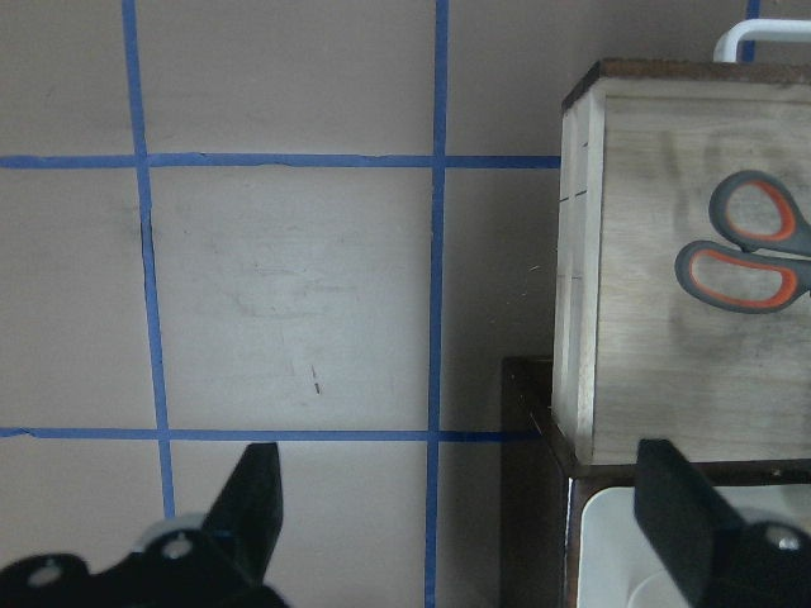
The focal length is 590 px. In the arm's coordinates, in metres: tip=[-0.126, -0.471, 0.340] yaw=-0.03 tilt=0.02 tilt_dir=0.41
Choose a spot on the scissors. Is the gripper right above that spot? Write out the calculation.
Scissors: at (792, 237)
Spot straight below the gripper: (430, 268)
Error right in the image ≈ 0.228 m
Error up in the image ≈ 0.033 m
Image right, in the arm's axes = (cos(yaw), sin(yaw)) = (cos(-0.03), sin(-0.03)) = (1.000, -0.030)
Image up, in the arm's axes = (-sin(yaw), cos(yaw)) = (0.030, 1.000)
Move = error right × image right + error up × image up = 0.228 × (1.000, -0.030) + 0.033 × (0.030, 1.000) = (0.229, 0.026) m
Target = tip + move = (-0.126, -0.471) + (0.229, 0.026) = (0.103, -0.445) m
Length of the move = √(0.229² + 0.026²) = 0.230 m
Lined up (within 0.02 m)? 0.230 ≥ 0.02, so no
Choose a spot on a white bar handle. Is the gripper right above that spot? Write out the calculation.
White bar handle: at (776, 31)
Spot straight below the gripper: (430, 268)
Error right in the image ≈ 0.196 m
Error up in the image ≈ 0.152 m
Image right, in the arm's axes = (cos(yaw), sin(yaw)) = (cos(-0.03), sin(-0.03)) = (1.000, -0.030)
Image up, in the arm's axes = (-sin(yaw), cos(yaw)) = (0.030, 1.000)
Move = error right × image right + error up × image up = 0.196 × (1.000, -0.030) + 0.152 × (0.030, 1.000) = (0.201, 0.146) m
Target = tip + move = (-0.126, -0.471) + (0.201, 0.146) = (0.075, -0.325) m
Length of the move = √(0.201² + 0.146²) = 0.248 m
Lined up (within 0.02 m)? 0.248 ≥ 0.02, so no
